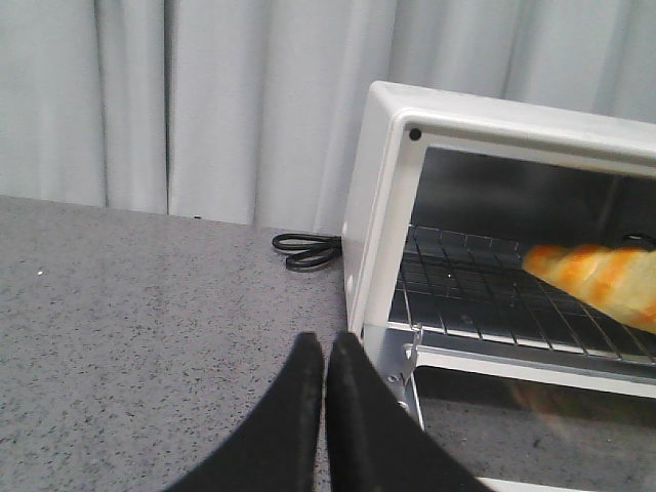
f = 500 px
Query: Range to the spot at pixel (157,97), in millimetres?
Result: 583 millimetres.
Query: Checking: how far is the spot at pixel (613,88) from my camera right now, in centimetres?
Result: 59.6 centimetres.
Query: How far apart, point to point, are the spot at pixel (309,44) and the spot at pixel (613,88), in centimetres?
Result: 36.1 centimetres.
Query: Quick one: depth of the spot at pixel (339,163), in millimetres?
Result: 612 millimetres.
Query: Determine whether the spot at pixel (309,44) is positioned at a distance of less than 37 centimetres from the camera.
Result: No.
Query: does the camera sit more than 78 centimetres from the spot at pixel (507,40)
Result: No.
